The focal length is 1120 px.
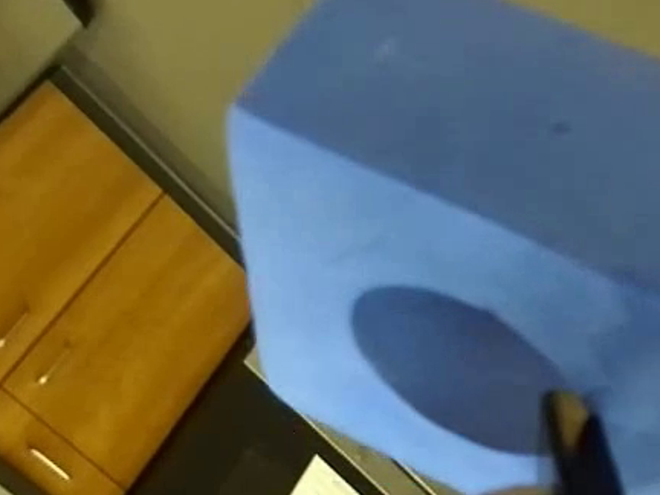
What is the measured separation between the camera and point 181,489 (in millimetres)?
2429

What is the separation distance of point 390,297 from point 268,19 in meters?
2.099

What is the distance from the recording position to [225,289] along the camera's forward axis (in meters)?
2.719

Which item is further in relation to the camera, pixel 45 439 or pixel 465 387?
pixel 45 439

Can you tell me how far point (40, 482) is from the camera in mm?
2339

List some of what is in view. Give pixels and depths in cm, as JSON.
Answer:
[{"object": "blue block", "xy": [541, 165], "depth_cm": 14.8}]

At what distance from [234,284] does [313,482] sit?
1.668ft

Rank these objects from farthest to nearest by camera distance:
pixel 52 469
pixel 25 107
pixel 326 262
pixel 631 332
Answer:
1. pixel 25 107
2. pixel 52 469
3. pixel 326 262
4. pixel 631 332

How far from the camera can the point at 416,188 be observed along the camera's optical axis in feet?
0.480

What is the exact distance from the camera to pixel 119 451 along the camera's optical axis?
245.2cm

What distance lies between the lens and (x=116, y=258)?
258.0cm

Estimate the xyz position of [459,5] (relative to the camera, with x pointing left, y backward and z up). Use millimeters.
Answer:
(-19, -165, 35)

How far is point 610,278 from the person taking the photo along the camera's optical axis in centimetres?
13.9

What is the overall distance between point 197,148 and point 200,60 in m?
0.268

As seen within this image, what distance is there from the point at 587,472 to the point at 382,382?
53 millimetres

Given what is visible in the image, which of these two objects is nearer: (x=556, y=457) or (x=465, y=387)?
(x=556, y=457)

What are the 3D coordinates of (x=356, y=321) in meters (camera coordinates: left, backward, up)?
(-0.004, -0.177, -0.012)

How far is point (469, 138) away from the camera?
15.1cm
